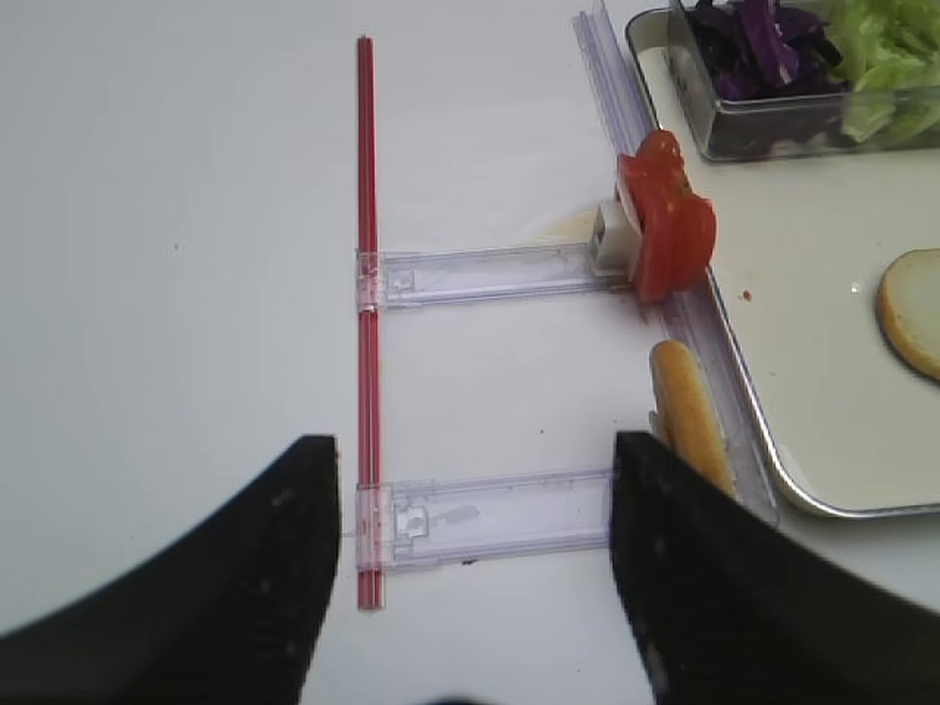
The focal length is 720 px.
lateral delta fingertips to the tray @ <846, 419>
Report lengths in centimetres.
18.6 cm right

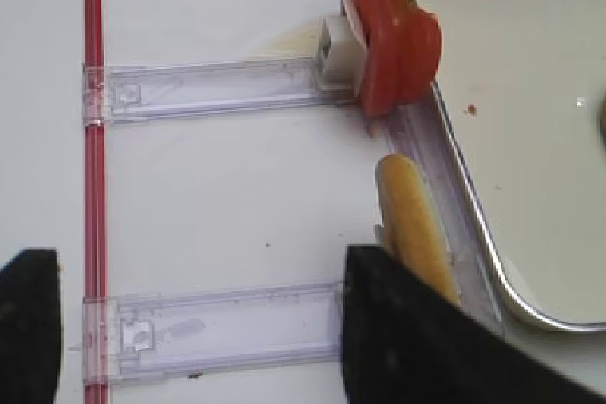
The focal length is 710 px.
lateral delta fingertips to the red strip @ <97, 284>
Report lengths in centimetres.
4.8 cm left

